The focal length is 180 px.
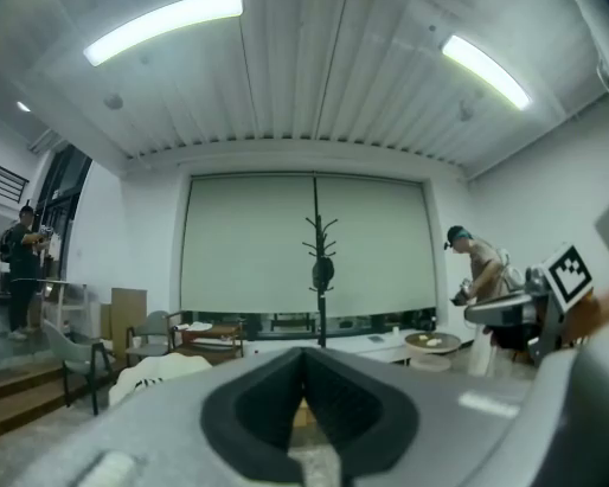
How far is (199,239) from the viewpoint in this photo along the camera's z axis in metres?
2.023

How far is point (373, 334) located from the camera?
204.1 cm

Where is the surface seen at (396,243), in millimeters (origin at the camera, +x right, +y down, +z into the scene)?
(1224, -12, 2254)

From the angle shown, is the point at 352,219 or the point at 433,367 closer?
the point at 433,367

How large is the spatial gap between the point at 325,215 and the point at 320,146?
881 millimetres

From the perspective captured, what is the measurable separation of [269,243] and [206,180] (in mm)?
1265

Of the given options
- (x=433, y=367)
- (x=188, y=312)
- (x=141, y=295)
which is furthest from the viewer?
(x=188, y=312)

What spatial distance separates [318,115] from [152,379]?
2.840 m

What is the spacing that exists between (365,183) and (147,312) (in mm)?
3258

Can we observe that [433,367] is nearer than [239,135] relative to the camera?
Yes

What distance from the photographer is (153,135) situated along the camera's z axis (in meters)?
1.637

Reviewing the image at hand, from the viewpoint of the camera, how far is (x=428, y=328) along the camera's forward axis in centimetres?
189.8

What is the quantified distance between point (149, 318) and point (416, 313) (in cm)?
336.8

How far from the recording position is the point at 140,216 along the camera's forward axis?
1.814m

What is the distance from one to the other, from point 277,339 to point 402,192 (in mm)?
2653

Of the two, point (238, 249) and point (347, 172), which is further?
point (347, 172)

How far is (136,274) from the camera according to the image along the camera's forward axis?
1664 millimetres

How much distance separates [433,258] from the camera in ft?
7.445

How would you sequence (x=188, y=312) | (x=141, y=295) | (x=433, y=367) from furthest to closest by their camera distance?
(x=188, y=312) > (x=141, y=295) > (x=433, y=367)

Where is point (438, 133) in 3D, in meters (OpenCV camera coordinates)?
(1.750, -1.466, 1.848)

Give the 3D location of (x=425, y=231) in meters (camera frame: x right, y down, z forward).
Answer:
(1.770, -0.195, 2.352)

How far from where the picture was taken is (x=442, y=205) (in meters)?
2.249

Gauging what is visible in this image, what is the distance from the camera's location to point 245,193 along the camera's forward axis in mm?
2210
